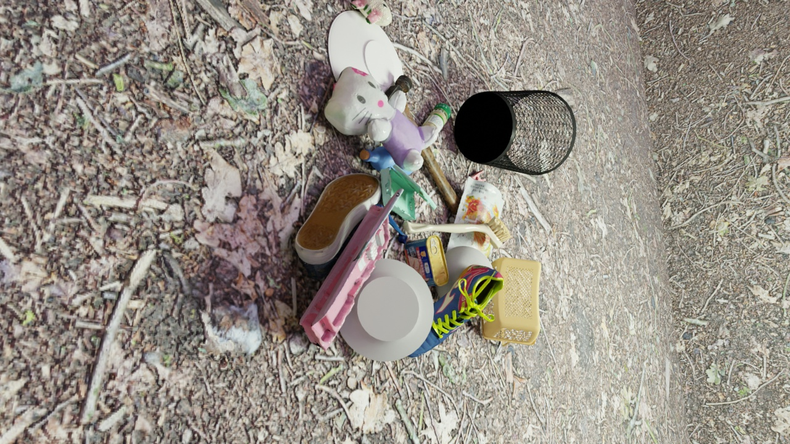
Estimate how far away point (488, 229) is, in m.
1.138
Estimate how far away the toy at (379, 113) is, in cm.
101.5
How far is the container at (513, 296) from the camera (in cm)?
130.6
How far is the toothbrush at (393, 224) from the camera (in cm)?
102.4
